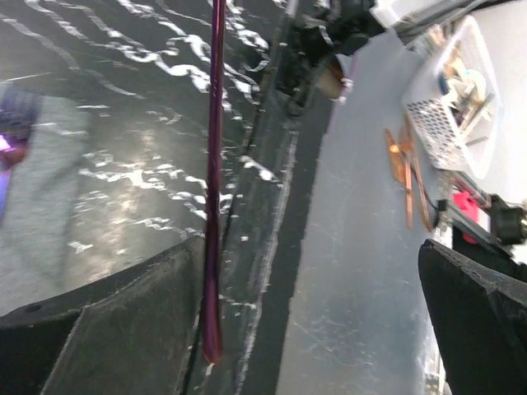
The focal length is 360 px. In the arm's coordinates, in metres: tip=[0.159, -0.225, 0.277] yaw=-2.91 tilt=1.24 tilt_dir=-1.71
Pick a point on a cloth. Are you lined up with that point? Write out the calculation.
Cloth: pixel (21, 248)
Spot straight below the gripper: (105, 258)
Gap right in the picture ≈ -0.066 m
Gap up in the picture ≈ 0.004 m
Picture right, in the arm's axes = (cos(yaw), sin(yaw)) = (cos(-2.91), sin(-2.91)) = (-0.973, -0.230)
Picture up, in the arm's axes = (-sin(yaw), cos(yaw)) = (0.230, -0.973)
Move = gap right × picture right + gap up × picture up = -0.066 × (-0.973, -0.230) + 0.004 × (0.230, -0.973) = (0.065, 0.011) m
Target = tip + move = (0.159, -0.225) + (0.065, 0.011) = (0.224, -0.214) m
Distance to move = √(0.065² + 0.011²) = 0.066 m
Lined up (within 0.02 m)? 0.066 ≥ 0.02, so no
